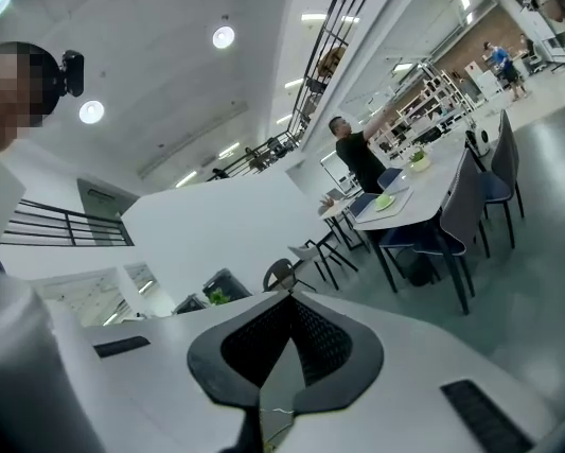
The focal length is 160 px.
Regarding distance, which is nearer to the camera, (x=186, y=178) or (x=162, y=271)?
(x=162, y=271)

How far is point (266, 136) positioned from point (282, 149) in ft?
8.830

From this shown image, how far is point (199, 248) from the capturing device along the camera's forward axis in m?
3.265

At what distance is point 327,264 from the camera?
6.123 ft

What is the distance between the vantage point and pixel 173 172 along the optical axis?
6426mm

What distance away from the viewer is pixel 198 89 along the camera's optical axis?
3941mm

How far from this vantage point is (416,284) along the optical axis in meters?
1.048

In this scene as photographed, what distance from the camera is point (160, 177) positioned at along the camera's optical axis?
239.00 inches

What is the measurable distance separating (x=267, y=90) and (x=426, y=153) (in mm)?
6097

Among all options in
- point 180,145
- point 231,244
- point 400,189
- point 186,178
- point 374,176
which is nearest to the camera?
point 400,189

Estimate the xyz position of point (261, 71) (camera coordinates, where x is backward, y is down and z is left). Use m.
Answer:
(-3.955, -5.139, 0.780)

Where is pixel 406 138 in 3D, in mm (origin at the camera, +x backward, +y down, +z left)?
(-2590, -1873, -2681)

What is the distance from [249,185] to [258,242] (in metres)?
1.356

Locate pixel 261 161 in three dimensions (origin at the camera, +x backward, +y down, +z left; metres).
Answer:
(-5.692, -2.425, 0.816)

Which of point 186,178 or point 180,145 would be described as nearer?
point 180,145

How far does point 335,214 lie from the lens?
194.0cm

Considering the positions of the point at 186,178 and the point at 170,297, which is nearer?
the point at 170,297

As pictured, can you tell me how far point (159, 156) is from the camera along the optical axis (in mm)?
5317

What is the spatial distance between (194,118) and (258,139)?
13.634ft

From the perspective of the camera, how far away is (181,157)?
19.846 ft

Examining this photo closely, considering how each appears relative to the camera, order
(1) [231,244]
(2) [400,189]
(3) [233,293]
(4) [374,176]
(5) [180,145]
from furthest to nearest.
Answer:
(5) [180,145]
(1) [231,244]
(3) [233,293]
(4) [374,176]
(2) [400,189]

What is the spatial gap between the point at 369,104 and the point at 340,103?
0.963 meters

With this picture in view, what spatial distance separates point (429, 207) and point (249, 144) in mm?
9416
